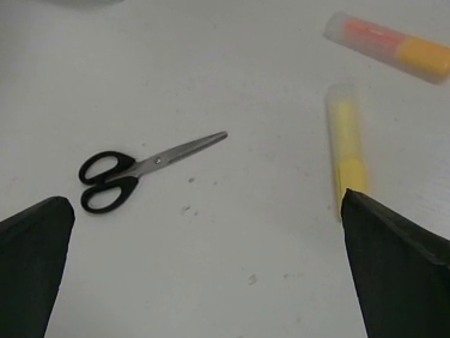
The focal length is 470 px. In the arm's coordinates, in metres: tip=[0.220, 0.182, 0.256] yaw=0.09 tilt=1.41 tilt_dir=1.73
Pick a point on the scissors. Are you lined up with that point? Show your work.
Scissors: pixel (122, 176)
Where the gripper would land if it went straight down: (338, 320)
Offset right in the image: about -0.188 m
Offset up in the image: about 0.144 m
Image right, in the arm's axes = (cos(yaw), sin(yaw)) = (cos(0.09), sin(0.09)) = (0.996, 0.090)
Image up, in the arm's axes = (-sin(yaw), cos(yaw)) = (-0.090, 0.996)
Move = offset right * image right + offset up * image up = -0.188 * (0.996, 0.090) + 0.144 * (-0.090, 0.996) = (-0.200, 0.127) m
Target = tip + move = (0.220, 0.182) + (-0.200, 0.127) = (0.020, 0.309) m
Length of the move = sqrt((-0.200)^2 + 0.127^2) = 0.237 m
Lined up (within 0.02 m)? 0.237 >= 0.02, so no
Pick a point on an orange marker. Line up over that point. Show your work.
Orange marker: pixel (429, 59)
Where the gripper would land if it went straight down: (338, 320)
Offset right in the image: about 0.101 m
Offset up in the image: about 0.188 m
Image right, in the arm's axes = (cos(yaw), sin(yaw)) = (cos(0.09), sin(0.09)) = (0.996, 0.090)
Image up, in the arm's axes = (-sin(yaw), cos(yaw)) = (-0.090, 0.996)
Move = offset right * image right + offset up * image up = 0.101 * (0.996, 0.090) + 0.188 * (-0.090, 0.996) = (0.084, 0.196) m
Target = tip + move = (0.220, 0.182) + (0.084, 0.196) = (0.304, 0.378) m
Length of the move = sqrt(0.084^2 + 0.196^2) = 0.213 m
Lined up before the move (within 0.02 m)? 0.213 >= 0.02, so no
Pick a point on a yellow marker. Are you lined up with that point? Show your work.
Yellow marker: pixel (341, 97)
Where the gripper would land if it went straight down: (338, 320)
Offset right in the image: about 0.028 m
Offset up in the image: about 0.176 m
Image right, in the arm's axes = (cos(yaw), sin(yaw)) = (cos(0.09), sin(0.09)) = (0.996, 0.090)
Image up, in the arm's axes = (-sin(yaw), cos(yaw)) = (-0.090, 0.996)
Move = offset right * image right + offset up * image up = 0.028 * (0.996, 0.090) + 0.176 * (-0.090, 0.996) = (0.012, 0.178) m
Target = tip + move = (0.220, 0.182) + (0.012, 0.178) = (0.232, 0.360) m
Length of the move = sqrt(0.012^2 + 0.178^2) = 0.178 m
Lined up (within 0.02 m)? 0.178 >= 0.02, so no
